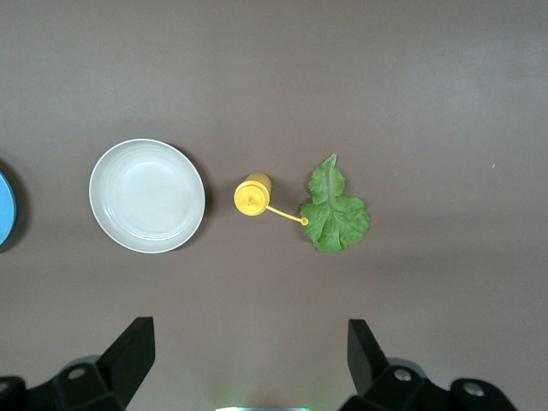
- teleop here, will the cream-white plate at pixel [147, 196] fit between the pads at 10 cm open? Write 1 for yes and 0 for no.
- 0
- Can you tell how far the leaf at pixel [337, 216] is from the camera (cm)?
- Depth: 57.3 cm.
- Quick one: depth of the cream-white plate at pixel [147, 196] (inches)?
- That's 22.9 in.
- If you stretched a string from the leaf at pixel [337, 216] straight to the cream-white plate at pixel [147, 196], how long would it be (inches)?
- Just about 13.1 in.
